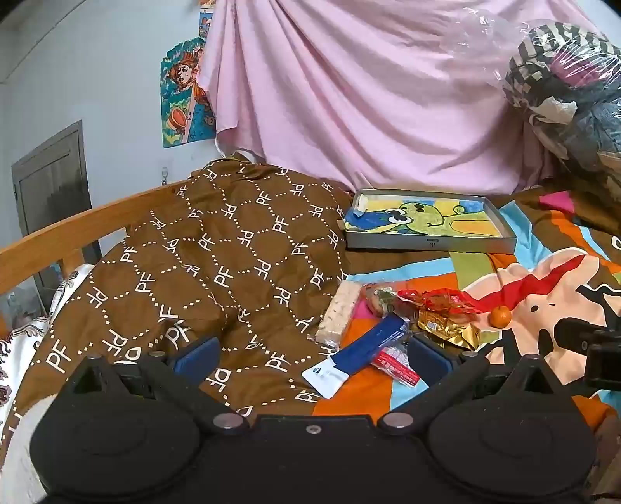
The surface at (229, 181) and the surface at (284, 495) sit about 61.3 cm from each other.
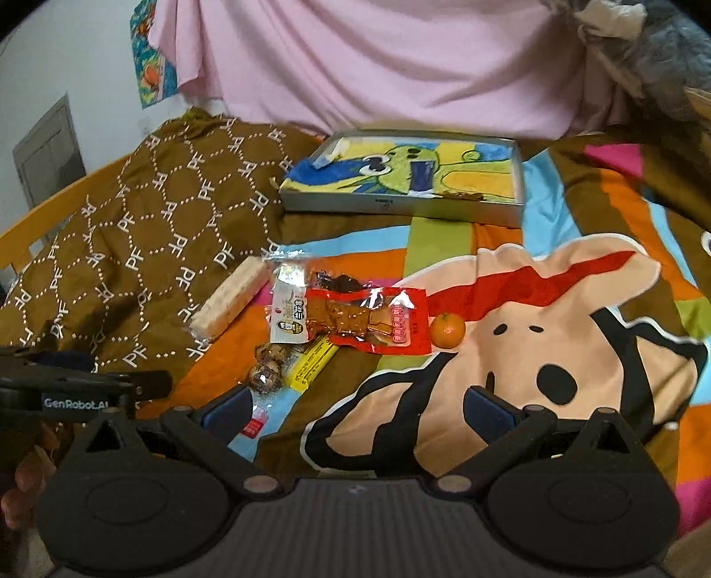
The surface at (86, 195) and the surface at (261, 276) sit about 41.3 cm from each other.
